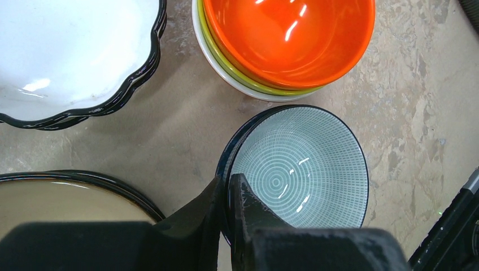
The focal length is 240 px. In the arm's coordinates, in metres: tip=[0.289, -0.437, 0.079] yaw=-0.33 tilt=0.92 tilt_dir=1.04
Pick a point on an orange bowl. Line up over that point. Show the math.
Orange bowl: pixel (293, 42)
Where the gripper would land: (215, 170)
Error right in the image ≈ 0.047 m
Error up in the image ≈ 0.097 m
Image right, in the arm's axes = (cos(yaw), sin(yaw)) = (cos(-0.33), sin(-0.33)) = (0.946, -0.324)
Image up, in the arm's axes = (-sin(yaw), cos(yaw)) = (0.324, 0.946)
Move = error right × image right + error up × image up = 0.047 × (0.946, -0.324) + 0.097 × (0.324, 0.946) = (0.076, 0.077) m
Goal = tip + move = (0.289, -0.437) + (0.076, 0.077) = (0.365, -0.360) m
Distance to move = √(0.076² + 0.077²) = 0.108 m
Lined up before moving (within 0.02 m)? 0.108 ≥ 0.02, so no
